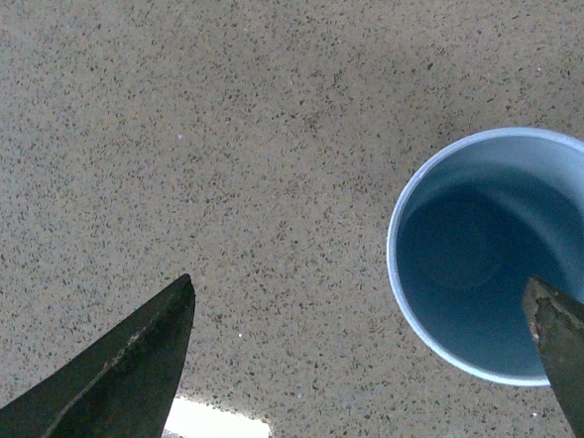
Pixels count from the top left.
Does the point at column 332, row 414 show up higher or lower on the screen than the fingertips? In the shot, the point at column 332, row 414 appears lower than the fingertips.
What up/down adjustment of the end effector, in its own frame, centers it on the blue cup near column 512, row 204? Move 2.9 cm down.
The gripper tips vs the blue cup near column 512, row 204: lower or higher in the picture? In the picture, the gripper tips appear lower than the blue cup near column 512, row 204.
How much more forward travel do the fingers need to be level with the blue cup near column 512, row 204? 9.4 cm or so.
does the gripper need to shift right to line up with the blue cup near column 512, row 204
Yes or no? Yes.
